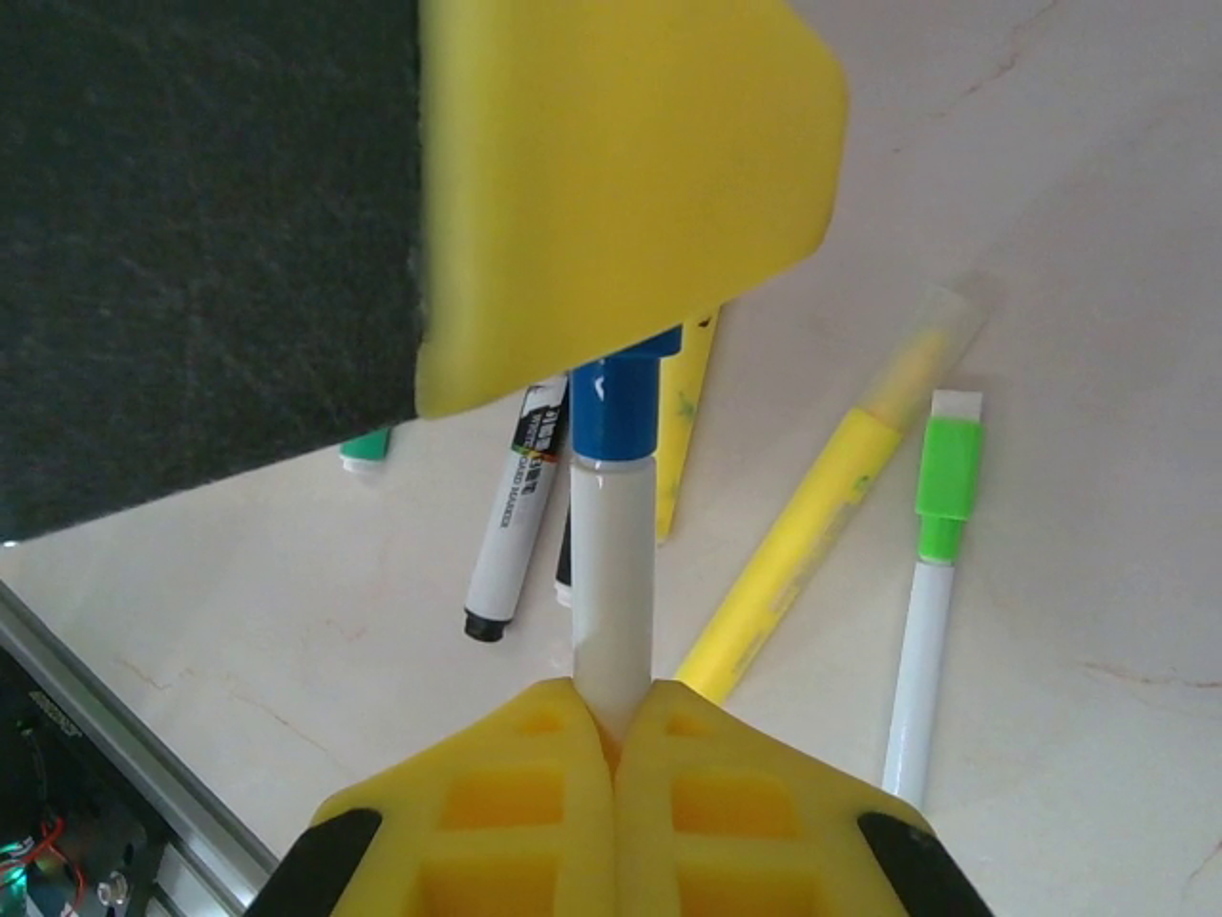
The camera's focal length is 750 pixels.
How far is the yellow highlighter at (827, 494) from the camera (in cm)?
18.8
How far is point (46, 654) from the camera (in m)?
0.394
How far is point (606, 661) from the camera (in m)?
0.083
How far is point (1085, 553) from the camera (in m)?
0.177
